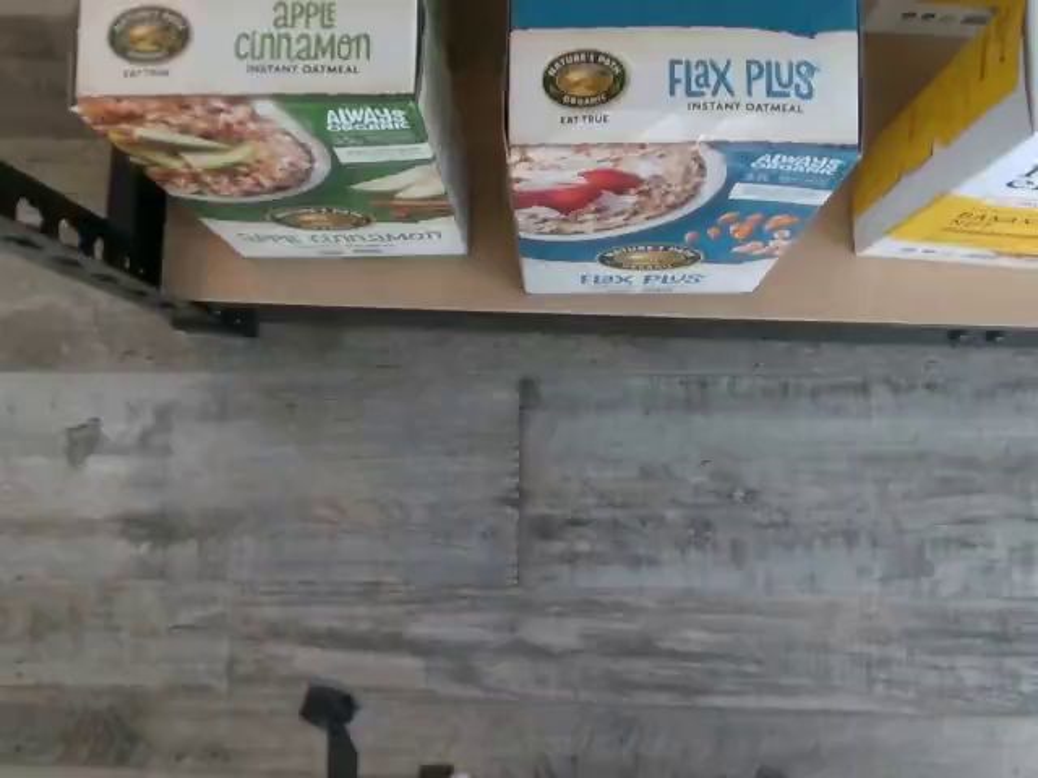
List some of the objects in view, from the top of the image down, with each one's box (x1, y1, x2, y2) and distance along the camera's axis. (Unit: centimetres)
1. blue oatmeal box: [509, 0, 860, 293]; 34.1 cm
2. green oatmeal box: [73, 0, 467, 258]; 36.1 cm
3. yellow cereal box: [855, 0, 1038, 267]; 40.9 cm

